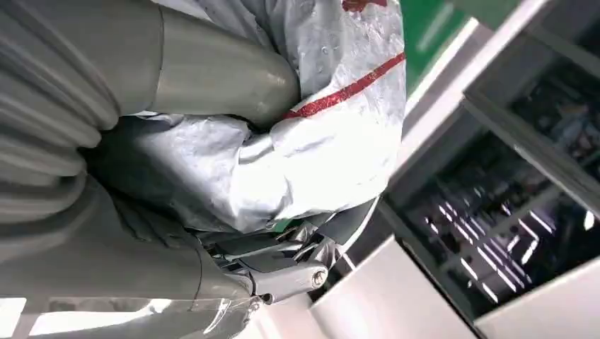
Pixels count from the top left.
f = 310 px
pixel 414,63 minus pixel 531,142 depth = -5.8 ft
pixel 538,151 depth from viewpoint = 7.6 ft
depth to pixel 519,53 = 8.0 ft
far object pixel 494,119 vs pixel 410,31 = pixel 494,119
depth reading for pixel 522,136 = 7.9 ft
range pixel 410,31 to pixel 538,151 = 8.0 ft
